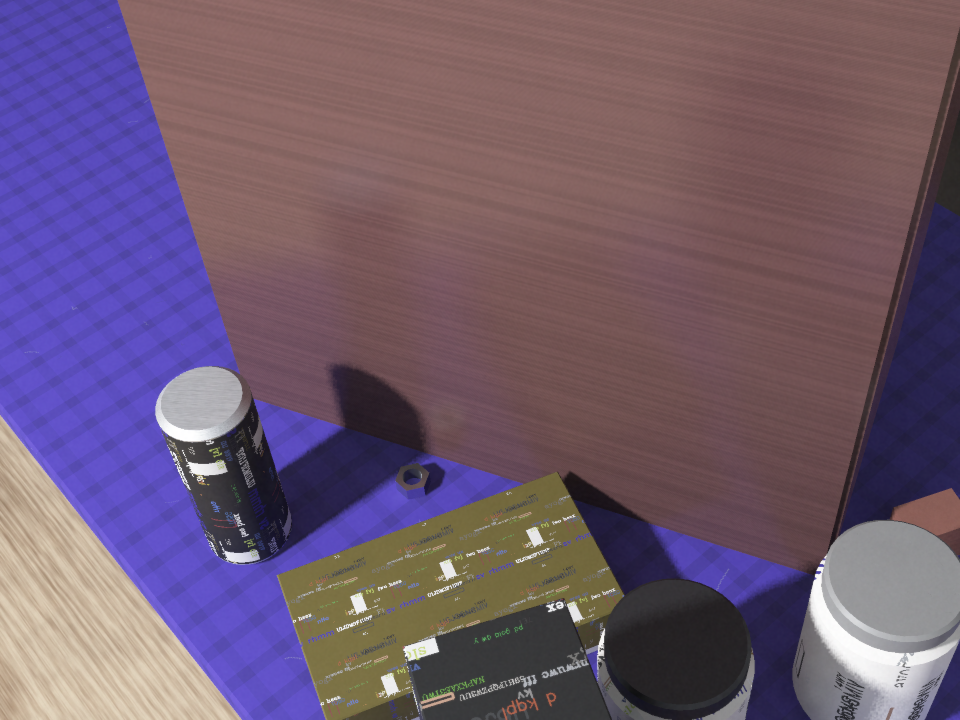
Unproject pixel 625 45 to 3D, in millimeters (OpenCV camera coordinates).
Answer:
(60, -131, 537)

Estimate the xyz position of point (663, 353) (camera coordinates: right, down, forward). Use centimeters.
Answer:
(9.5, -0.3, 67.1)

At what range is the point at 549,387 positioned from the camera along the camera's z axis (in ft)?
2.407

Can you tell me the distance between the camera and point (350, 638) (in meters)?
0.715

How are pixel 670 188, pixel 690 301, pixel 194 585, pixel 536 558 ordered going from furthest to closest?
pixel 194 585
pixel 536 558
pixel 690 301
pixel 670 188

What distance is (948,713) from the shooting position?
0.703 m

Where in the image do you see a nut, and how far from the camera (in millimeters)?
[415, 488], 811 millimeters

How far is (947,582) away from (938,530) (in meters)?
0.122

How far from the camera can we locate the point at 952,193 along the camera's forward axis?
1.050 m

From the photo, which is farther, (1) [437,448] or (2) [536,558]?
(1) [437,448]

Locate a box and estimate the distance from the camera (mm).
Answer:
(442, 591), 730 mm

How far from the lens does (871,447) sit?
82.0cm

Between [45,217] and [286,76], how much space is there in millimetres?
455

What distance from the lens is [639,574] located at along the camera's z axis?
0.772 metres

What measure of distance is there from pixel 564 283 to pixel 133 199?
488 mm

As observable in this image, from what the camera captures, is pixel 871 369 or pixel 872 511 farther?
pixel 872 511

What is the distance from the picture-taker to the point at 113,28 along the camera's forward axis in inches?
46.35

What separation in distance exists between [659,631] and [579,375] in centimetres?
14.9

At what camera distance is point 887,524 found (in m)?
0.646
